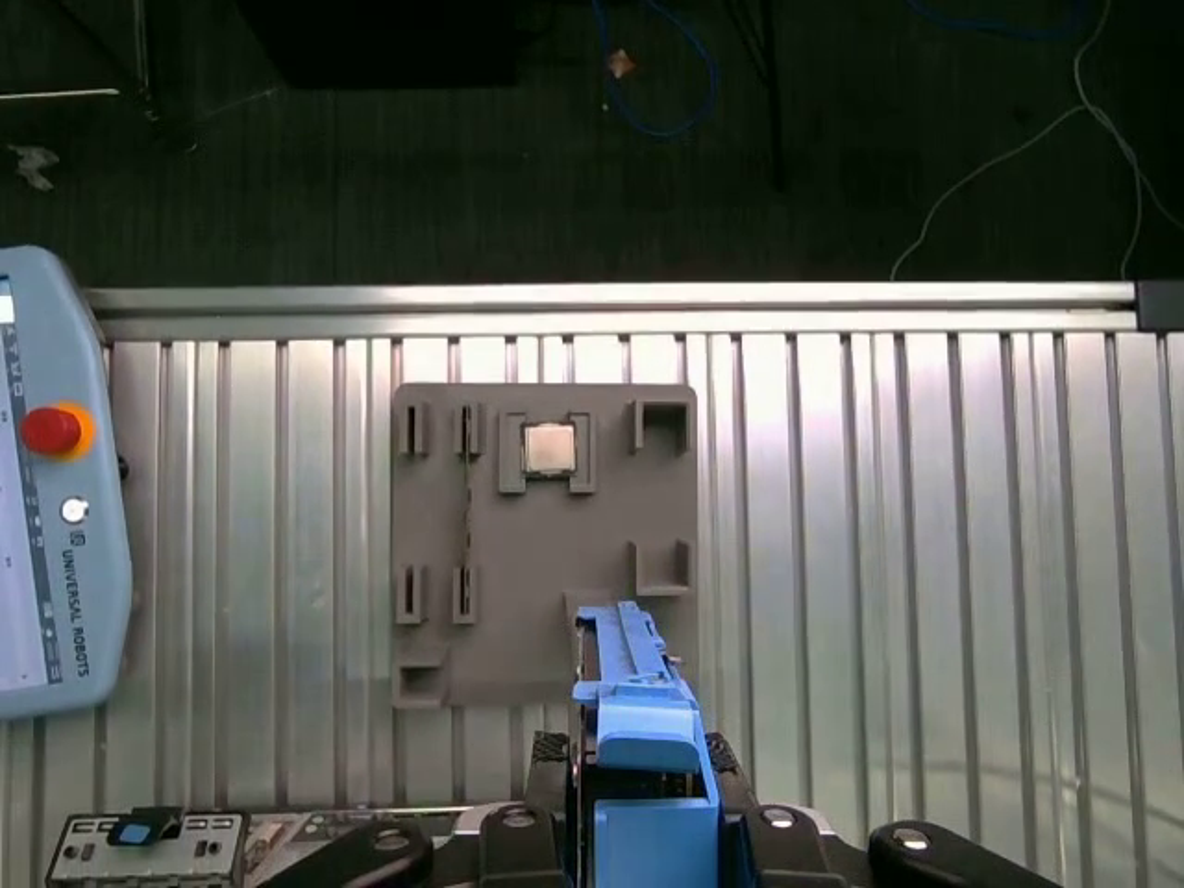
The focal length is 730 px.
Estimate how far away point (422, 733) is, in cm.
49.3
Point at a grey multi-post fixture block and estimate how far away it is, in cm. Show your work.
Pixel: (544, 500)
Opposite edges: (544, 385), (544, 702)
Size in pixels = 702 − 385 = 317 px
Actual size ≈ 21.4 cm
Depth = focal length × actual size ÷ size in pixels = 730 × 21.4 ÷ 317 = 49.3 cm
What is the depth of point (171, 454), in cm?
49.8
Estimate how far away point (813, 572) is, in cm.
51.4
